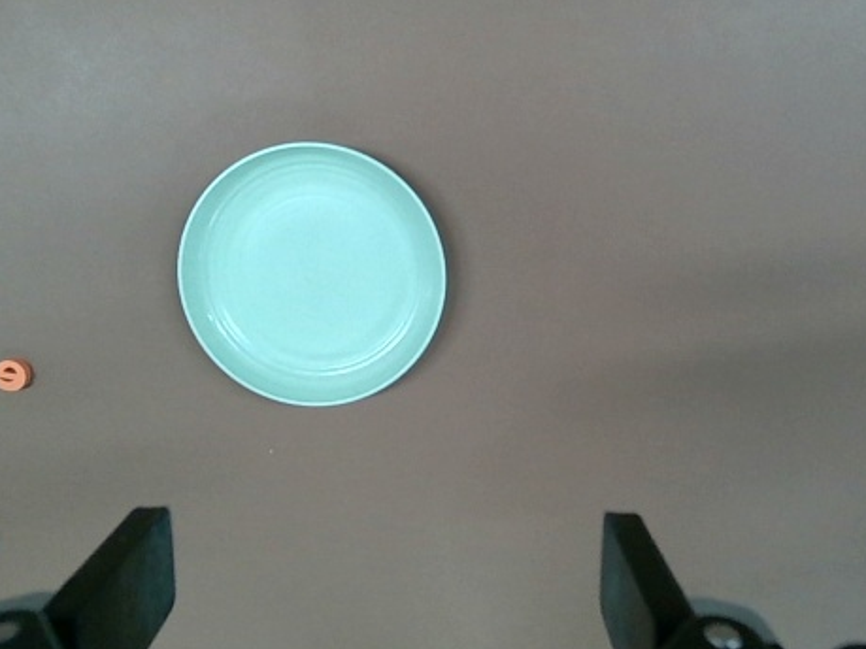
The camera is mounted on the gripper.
What does the green plate measure across? Use inches.
7.8 inches

how far away is the green plate from the camera in this shot
Use inches.
22.1 inches

